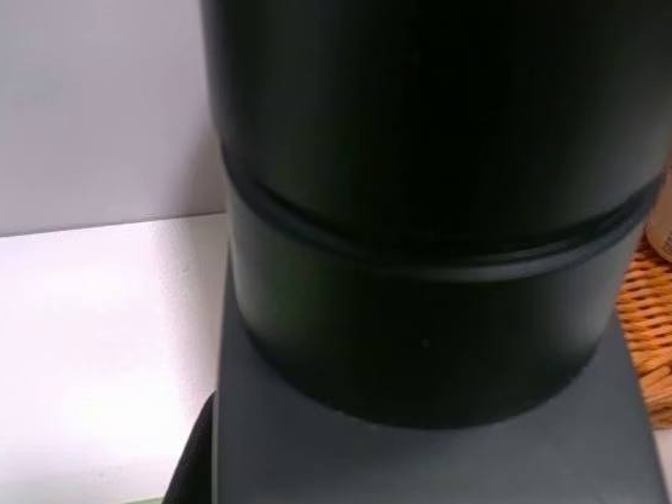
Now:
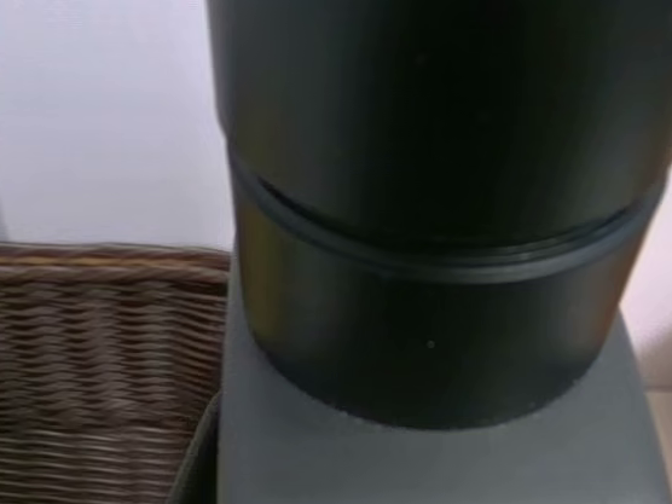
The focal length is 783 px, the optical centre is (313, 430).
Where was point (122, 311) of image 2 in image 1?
out of view
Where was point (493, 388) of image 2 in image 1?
on the gripper
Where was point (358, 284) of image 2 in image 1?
on the gripper
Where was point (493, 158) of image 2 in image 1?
on the gripper
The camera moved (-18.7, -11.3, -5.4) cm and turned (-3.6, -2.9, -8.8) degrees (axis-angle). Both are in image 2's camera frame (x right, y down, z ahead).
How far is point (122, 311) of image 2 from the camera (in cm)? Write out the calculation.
Same point in image 1: out of view, so can't triangulate
Estimated depth ≈ 32.7 cm
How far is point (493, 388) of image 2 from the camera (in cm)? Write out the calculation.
Same point in image 1: it moves with the camera, so can't triangulate
Estimated depth ≈ 6.2 cm
